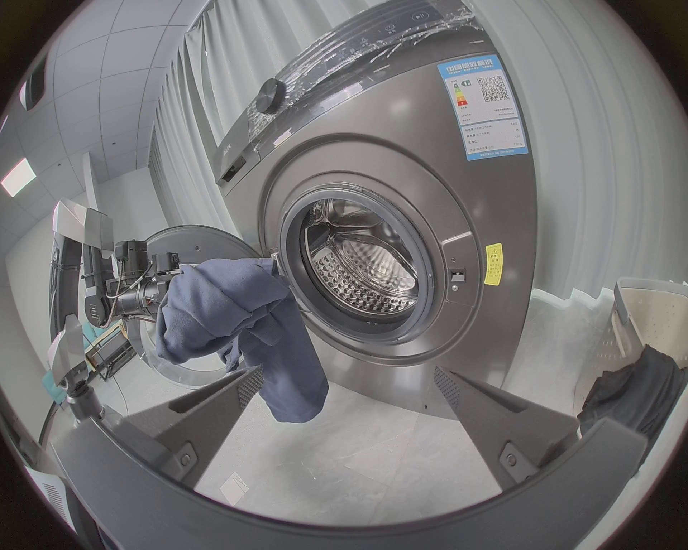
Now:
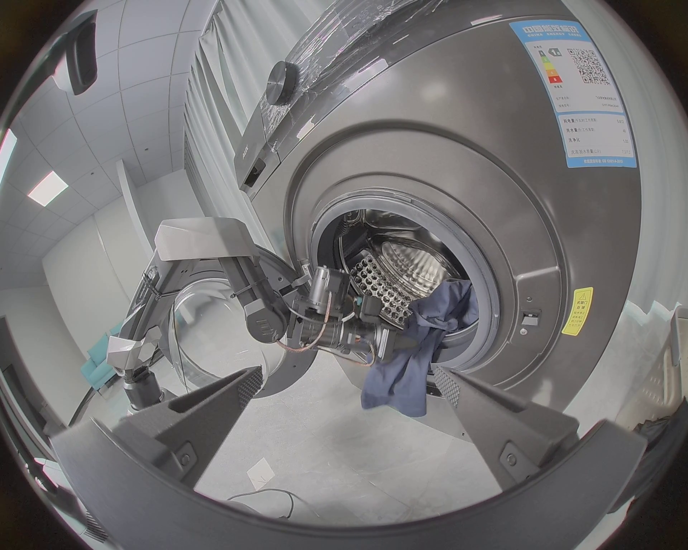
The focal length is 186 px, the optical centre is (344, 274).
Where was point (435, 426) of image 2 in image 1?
[400, 404]
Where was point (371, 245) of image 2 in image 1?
[332, 243]
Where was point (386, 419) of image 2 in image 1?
[353, 404]
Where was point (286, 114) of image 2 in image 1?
[271, 121]
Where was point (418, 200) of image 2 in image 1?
[367, 190]
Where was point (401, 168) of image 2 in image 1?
[355, 168]
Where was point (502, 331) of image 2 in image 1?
[438, 290]
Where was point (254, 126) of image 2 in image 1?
[238, 128]
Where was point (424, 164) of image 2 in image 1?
[371, 164]
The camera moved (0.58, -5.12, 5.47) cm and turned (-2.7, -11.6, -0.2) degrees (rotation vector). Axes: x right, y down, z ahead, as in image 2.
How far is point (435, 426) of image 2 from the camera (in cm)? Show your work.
Match in image 1: (400, 404)
Lens distortion: too large to triangulate
Estimated depth ~ 38.9 cm
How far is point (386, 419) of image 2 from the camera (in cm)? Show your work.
Match in image 1: (353, 404)
Lens distortion: too large to triangulate
Estimated depth ~ 49.4 cm
